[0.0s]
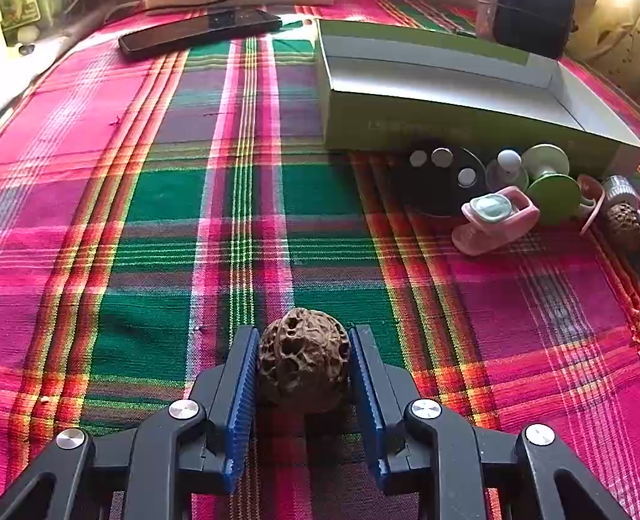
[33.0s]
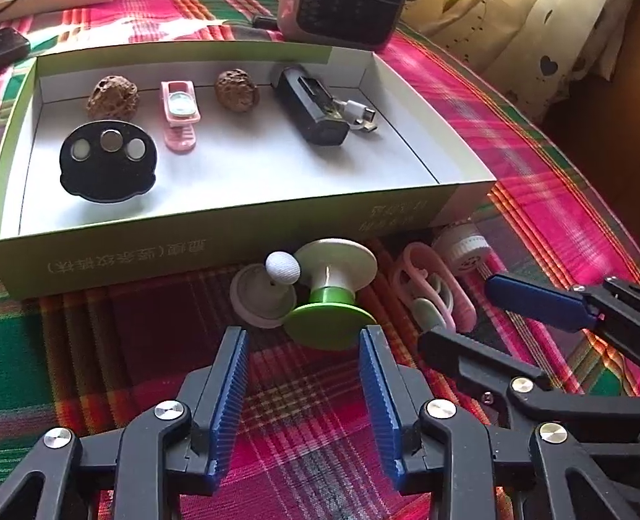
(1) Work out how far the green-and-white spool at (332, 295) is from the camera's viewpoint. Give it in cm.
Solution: 13.2
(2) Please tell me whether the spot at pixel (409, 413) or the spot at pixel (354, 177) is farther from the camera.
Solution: spot at pixel (354, 177)
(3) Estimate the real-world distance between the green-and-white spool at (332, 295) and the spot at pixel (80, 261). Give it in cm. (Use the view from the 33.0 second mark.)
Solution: 8.9
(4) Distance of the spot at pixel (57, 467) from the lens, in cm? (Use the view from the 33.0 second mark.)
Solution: 5.4
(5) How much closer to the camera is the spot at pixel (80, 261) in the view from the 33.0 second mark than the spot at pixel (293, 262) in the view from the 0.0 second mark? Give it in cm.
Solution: 4.1
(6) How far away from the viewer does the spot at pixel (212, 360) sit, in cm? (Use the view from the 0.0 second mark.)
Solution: 12.3
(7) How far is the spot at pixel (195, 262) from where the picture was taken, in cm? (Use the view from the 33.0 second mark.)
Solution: 14.0
